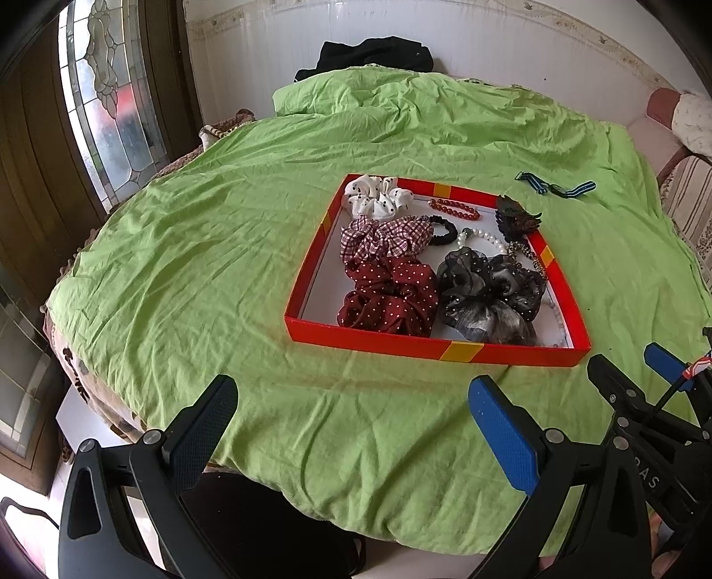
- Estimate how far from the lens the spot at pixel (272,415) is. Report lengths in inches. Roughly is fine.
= 6
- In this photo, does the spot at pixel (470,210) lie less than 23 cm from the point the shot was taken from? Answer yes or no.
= No.
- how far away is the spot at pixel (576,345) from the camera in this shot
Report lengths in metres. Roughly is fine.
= 0.19
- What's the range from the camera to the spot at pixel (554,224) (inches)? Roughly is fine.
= 14
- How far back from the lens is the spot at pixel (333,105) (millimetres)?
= 587
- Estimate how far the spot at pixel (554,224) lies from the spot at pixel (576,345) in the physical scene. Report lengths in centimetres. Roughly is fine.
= 26
